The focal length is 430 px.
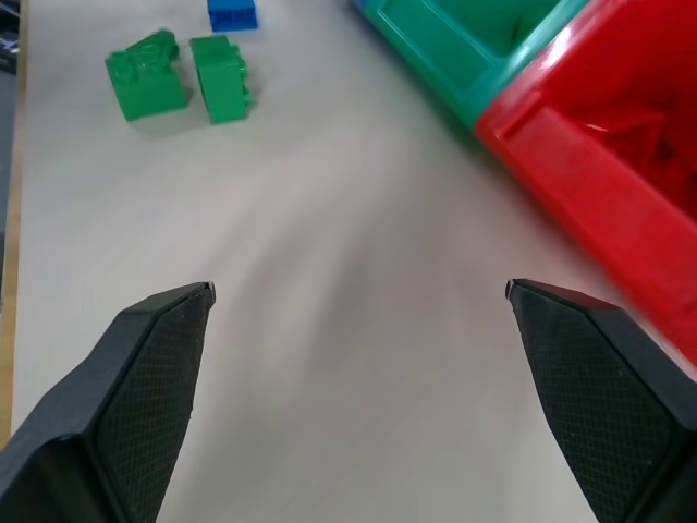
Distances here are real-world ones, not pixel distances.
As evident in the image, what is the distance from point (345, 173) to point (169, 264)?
8.8 centimetres

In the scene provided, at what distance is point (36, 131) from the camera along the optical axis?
0.211 m

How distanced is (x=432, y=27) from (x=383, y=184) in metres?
0.084

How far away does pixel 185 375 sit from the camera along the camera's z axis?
83mm

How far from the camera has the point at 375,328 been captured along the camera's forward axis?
15.1cm

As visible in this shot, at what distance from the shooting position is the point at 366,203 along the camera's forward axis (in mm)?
190

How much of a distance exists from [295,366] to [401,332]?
3.8 cm

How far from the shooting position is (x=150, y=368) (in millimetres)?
68

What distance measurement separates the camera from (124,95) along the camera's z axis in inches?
8.29

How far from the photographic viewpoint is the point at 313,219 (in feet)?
0.599

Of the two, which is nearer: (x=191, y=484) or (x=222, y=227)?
(x=191, y=484)

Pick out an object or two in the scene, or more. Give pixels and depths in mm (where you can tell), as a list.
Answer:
- green blocks [147,82]: 211 mm
- blue block [231,14]

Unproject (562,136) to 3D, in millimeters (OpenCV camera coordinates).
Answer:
(81, -46, 158)

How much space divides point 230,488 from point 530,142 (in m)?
0.157

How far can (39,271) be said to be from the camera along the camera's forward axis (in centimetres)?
16.1

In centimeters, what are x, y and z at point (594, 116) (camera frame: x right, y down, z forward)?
(10.1, -5.8, 17.1)

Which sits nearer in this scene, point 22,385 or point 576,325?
point 576,325

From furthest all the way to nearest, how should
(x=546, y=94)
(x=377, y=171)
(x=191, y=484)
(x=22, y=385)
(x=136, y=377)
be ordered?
(x=377, y=171), (x=546, y=94), (x=22, y=385), (x=191, y=484), (x=136, y=377)
